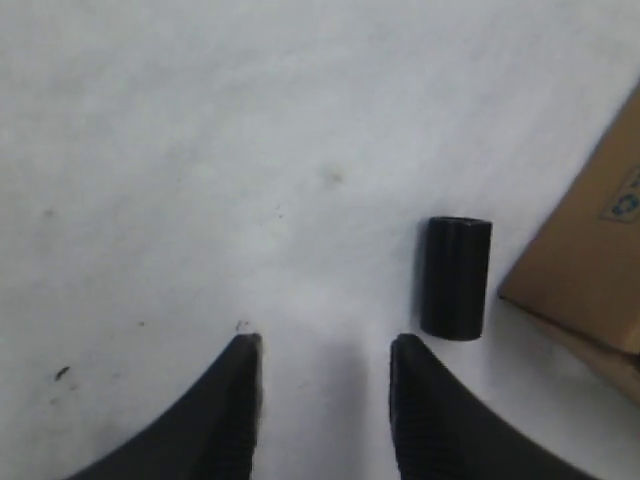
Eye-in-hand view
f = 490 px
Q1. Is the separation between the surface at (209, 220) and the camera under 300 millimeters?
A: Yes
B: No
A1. A

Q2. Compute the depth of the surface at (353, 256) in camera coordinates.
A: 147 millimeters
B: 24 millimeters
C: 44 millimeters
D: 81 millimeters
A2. A

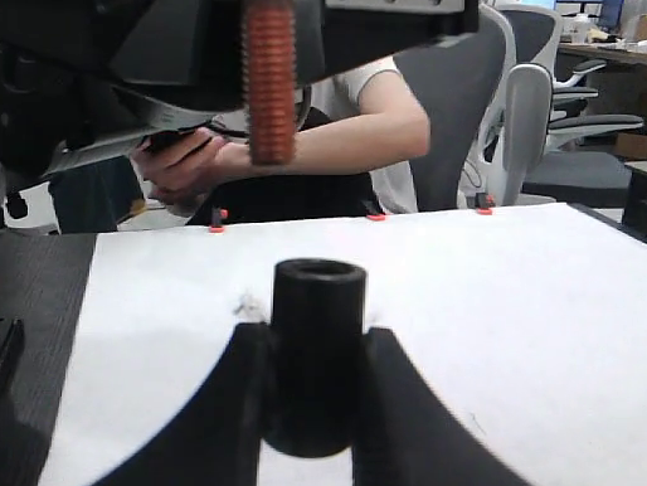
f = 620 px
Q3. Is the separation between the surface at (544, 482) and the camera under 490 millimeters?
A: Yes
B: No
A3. A

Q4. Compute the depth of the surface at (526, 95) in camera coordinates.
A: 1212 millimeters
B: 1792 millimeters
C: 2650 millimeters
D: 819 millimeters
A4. A

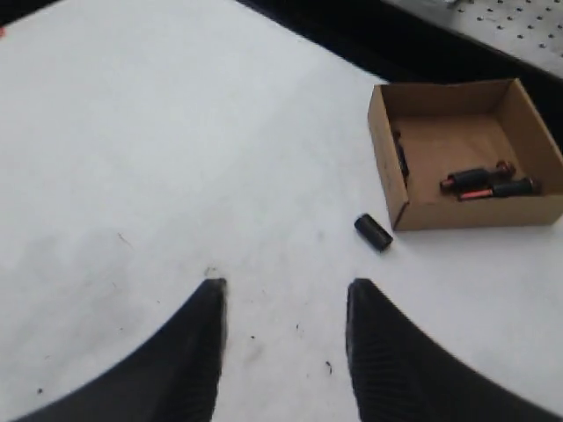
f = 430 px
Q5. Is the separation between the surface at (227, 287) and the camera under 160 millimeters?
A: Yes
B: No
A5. B

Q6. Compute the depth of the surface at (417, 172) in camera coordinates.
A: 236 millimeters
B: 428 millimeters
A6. B

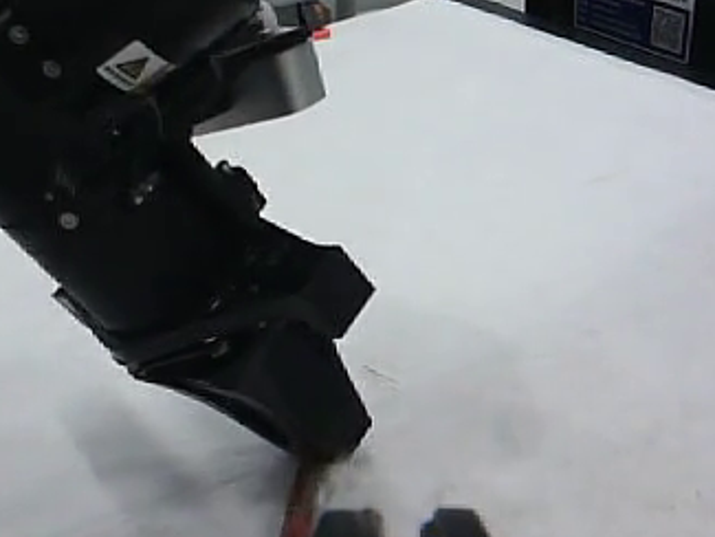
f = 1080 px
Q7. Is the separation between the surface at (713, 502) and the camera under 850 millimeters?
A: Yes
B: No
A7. A

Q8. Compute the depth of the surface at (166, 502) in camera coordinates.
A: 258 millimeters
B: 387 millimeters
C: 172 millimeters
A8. B

